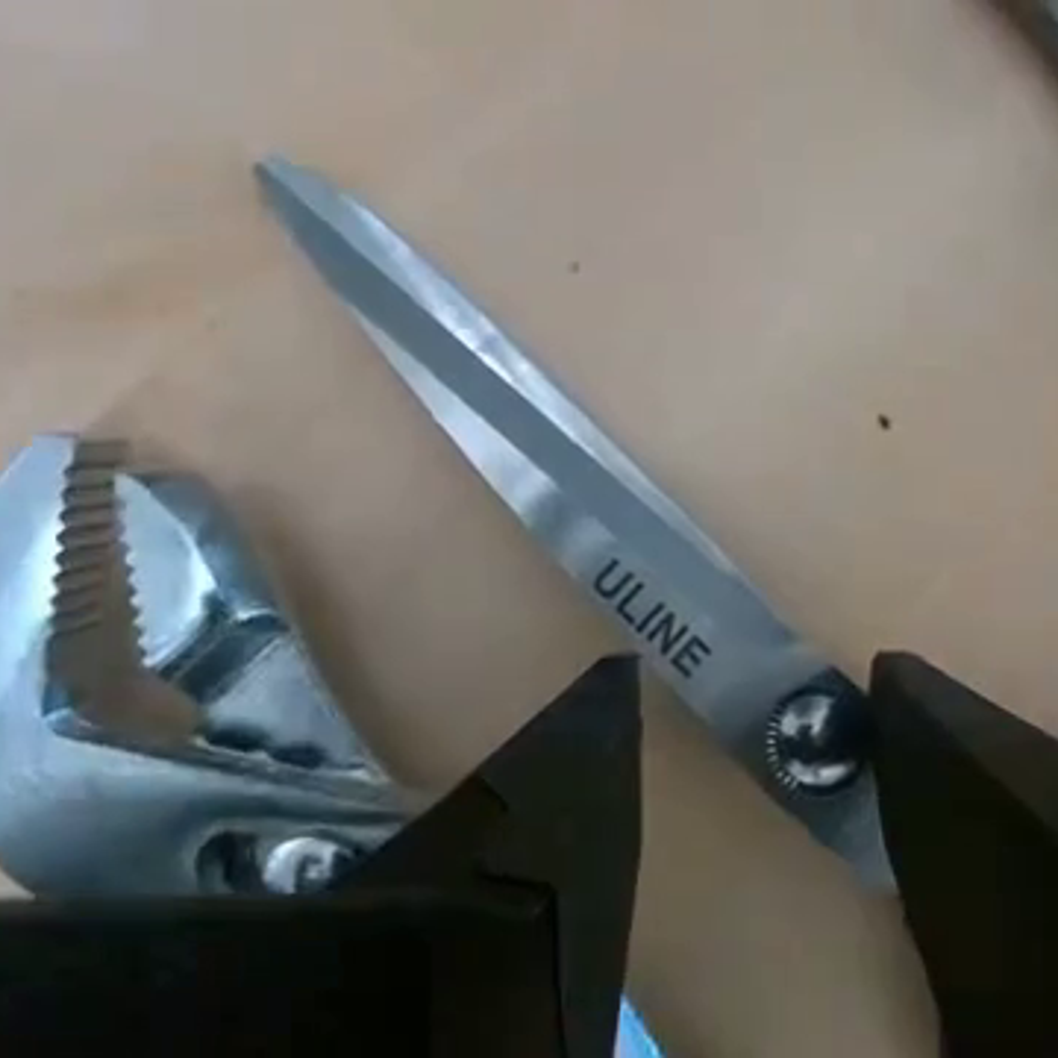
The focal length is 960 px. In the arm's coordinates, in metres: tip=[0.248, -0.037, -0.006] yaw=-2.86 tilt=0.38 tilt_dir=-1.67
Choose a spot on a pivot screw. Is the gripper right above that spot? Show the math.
Pivot screw: at (815, 736)
Spot straight below the gripper: (761, 703)
Gap right in the image ≈ 0.005 m
Gap up in the image ≈ -0.004 m
Image right, in the arm's axes = (cos(yaw), sin(yaw)) = (cos(-2.86), sin(-2.86)) = (-0.961, -0.278)
Image up, in the arm's axes = (-sin(yaw), cos(yaw)) = (0.278, -0.961)
Move = gap right * image right + gap up * image up = 0.005 * (-0.961, -0.278) + (-0.004) * (0.278, -0.961) = (-0.006, 0.002) m
Target = tip + move = (0.248, -0.037) + (-0.006, 0.002) = (0.242, -0.035) m
Length of the move = sqrt((-0.006)^2 + 0.002^2) = 0.006 m
Lined up (within 0.02 m)? 0.006 < 0.02, so yes
